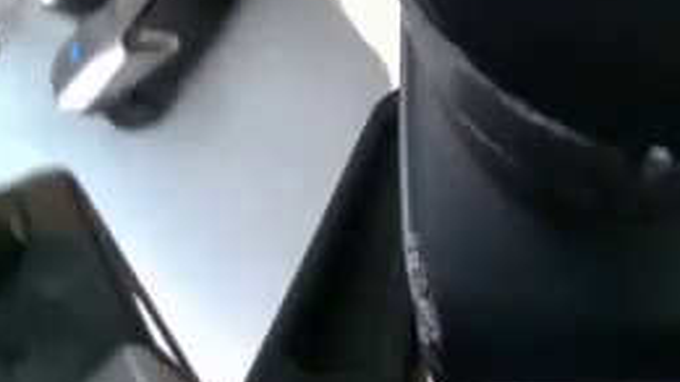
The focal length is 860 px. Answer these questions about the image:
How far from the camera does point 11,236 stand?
2.173 ft

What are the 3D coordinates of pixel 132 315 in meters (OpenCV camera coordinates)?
(-0.132, 0.080, 0.598)

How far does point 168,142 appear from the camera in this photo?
7.072 ft

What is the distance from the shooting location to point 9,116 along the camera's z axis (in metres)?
2.788

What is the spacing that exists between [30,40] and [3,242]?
235.5cm

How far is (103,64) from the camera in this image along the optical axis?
1.979 meters

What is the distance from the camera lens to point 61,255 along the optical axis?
654 millimetres

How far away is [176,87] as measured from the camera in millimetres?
2181

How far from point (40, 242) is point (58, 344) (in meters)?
0.101

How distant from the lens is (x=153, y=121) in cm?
221.7

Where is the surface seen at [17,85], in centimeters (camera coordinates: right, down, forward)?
(-96.7, -33.1, 282.6)

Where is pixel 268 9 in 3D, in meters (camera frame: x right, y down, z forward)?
(-0.156, -0.425, 2.034)

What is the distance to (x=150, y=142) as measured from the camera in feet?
7.249

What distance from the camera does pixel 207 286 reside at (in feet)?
6.193
